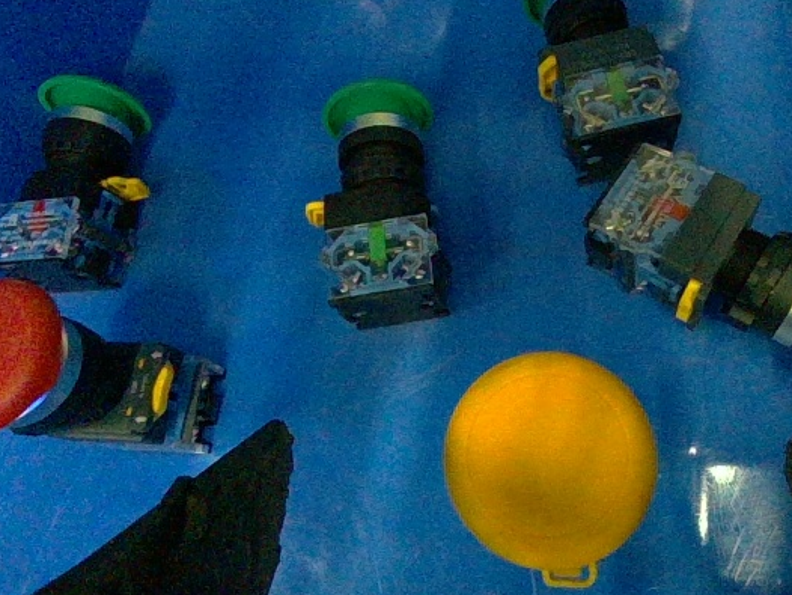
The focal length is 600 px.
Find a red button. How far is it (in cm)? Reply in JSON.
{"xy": [779, 280], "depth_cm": 15.3}
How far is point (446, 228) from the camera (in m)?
0.21
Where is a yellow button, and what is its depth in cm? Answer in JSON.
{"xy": [550, 458], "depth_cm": 10.0}
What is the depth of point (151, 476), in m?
0.19
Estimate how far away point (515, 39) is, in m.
0.24
